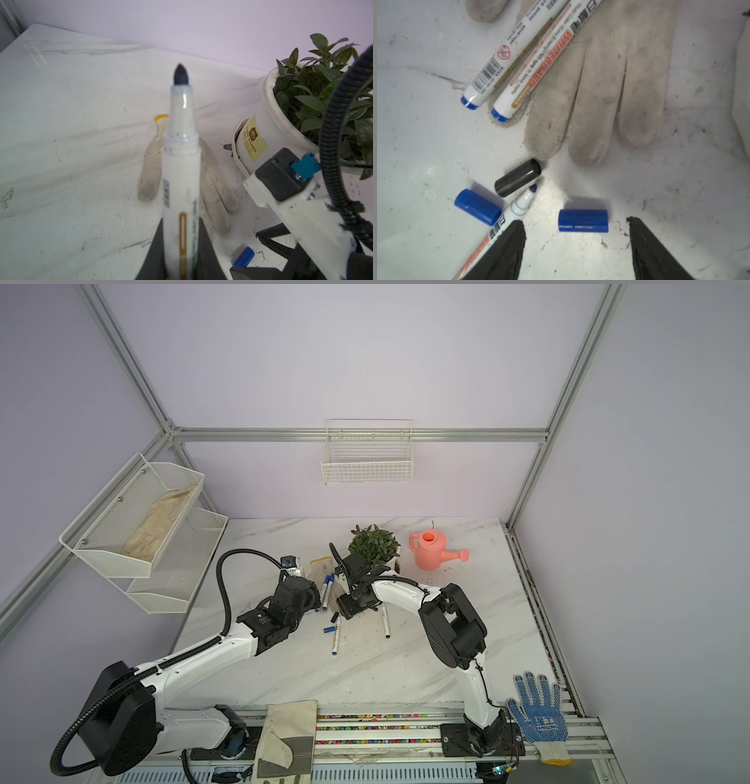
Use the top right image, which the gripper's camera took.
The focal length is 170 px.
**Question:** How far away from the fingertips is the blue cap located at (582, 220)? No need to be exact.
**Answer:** 2 cm

